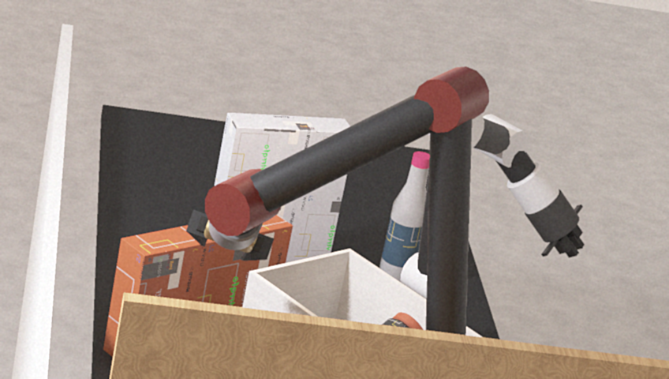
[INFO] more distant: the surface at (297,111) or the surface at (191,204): The surface at (297,111).
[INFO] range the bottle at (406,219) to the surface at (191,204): 1.4 feet.
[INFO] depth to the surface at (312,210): 11.2 feet.
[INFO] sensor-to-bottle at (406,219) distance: 11.4 feet.
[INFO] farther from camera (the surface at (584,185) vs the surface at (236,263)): The surface at (584,185).
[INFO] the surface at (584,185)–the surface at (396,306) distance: 10.4 feet.
